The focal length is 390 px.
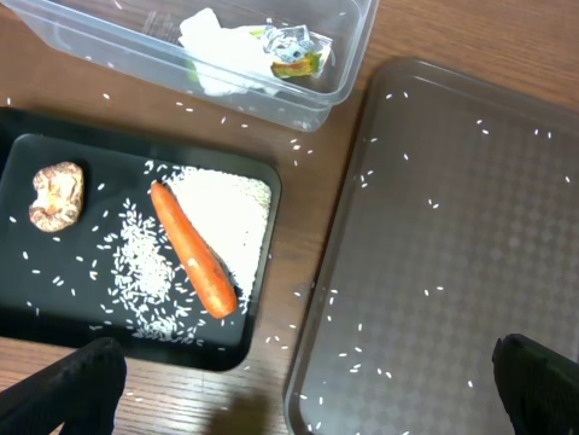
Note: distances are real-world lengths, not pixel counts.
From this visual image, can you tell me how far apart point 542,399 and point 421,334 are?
0.325 m

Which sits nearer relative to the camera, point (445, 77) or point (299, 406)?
point (299, 406)

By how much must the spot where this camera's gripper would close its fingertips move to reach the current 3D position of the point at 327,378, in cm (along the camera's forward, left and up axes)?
(27.3, -3.2, -11.8)

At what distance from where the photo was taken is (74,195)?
0.361m

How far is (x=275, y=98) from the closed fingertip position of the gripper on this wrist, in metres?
0.284

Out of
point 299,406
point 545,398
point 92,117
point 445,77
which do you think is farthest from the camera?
point 445,77

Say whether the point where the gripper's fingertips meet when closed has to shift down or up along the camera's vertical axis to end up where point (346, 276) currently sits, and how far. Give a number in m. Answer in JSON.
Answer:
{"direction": "down", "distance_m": 0.024}

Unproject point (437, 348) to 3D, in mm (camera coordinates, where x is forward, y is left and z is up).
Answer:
(378, -146, -129)

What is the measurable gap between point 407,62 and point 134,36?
0.277 meters

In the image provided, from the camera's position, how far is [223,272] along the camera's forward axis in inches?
14.70

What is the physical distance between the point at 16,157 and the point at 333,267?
0.319 meters

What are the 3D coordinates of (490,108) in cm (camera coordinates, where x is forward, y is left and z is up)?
(42.3, -22.4, 12.2)

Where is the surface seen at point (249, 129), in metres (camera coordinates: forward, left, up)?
(0.404, 0.041, 0.089)

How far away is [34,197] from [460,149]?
1.399 feet

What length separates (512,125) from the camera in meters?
0.422

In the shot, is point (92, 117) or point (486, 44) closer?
point (92, 117)

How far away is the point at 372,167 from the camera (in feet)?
1.325

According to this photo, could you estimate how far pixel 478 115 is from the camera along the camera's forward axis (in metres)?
0.421

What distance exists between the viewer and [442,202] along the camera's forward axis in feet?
1.320

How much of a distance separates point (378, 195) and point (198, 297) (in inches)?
8.00

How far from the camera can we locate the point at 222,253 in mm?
377

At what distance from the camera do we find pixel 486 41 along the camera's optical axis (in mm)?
441

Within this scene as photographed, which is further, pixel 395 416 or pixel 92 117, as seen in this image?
pixel 92 117

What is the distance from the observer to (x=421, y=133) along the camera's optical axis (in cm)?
41.3

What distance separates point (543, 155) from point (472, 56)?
0.452 feet

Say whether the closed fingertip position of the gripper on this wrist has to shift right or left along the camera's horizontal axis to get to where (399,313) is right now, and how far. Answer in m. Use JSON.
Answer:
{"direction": "right", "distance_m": 0.105}

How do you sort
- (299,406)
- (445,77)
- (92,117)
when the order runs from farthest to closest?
(445,77), (92,117), (299,406)
